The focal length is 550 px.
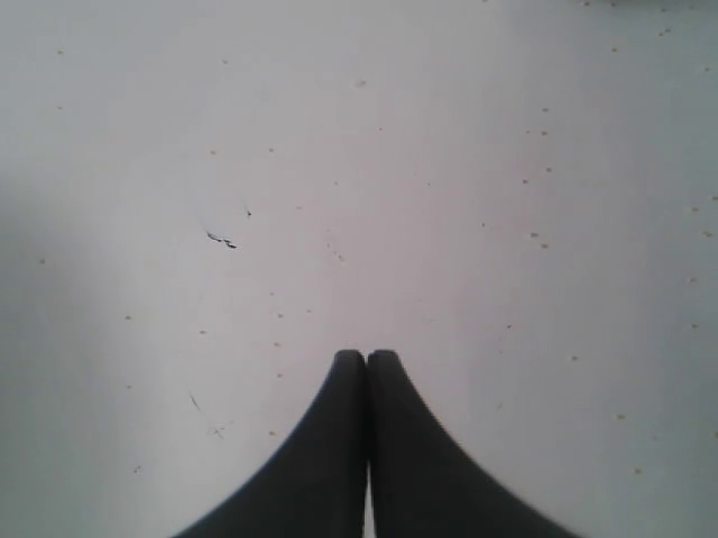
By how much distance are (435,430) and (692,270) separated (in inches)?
7.95

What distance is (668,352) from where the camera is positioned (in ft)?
0.761

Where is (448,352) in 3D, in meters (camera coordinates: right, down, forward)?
(0.039, 0.046, 0.235)

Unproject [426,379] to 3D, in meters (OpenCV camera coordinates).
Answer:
(0.029, 0.057, 0.233)

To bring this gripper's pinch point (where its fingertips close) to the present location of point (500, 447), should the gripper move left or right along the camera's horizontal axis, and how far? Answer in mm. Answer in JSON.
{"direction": "right", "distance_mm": 57}

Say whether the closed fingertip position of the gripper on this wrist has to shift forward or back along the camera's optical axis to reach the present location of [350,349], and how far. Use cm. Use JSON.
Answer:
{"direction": "forward", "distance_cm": 11.6}

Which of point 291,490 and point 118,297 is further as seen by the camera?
point 118,297

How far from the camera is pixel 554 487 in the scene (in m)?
0.225

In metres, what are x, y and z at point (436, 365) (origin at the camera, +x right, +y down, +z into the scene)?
(0.034, 0.052, 0.234)

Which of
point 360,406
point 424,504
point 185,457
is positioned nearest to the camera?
point 424,504

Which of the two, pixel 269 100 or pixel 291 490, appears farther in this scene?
pixel 269 100

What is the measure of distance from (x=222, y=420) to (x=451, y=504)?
0.186 metres

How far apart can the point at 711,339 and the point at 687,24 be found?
14.1cm

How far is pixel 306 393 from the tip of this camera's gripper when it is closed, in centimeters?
12.0

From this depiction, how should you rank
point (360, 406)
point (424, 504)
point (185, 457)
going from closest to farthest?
point (424, 504)
point (360, 406)
point (185, 457)

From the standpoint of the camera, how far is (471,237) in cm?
24.2

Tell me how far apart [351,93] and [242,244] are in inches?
3.33

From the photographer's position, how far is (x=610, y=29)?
9.97 inches

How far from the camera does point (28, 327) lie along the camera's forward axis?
0.241 metres

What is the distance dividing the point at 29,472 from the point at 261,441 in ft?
0.319

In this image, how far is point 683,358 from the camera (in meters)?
0.232

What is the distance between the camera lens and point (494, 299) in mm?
237

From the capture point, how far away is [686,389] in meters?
0.230

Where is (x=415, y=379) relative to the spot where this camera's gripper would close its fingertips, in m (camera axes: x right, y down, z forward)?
(0.023, 0.025, 0.114)

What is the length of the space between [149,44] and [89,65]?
0.030 meters

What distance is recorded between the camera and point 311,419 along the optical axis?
0.087 m

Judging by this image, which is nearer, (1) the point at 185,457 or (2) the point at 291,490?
(2) the point at 291,490
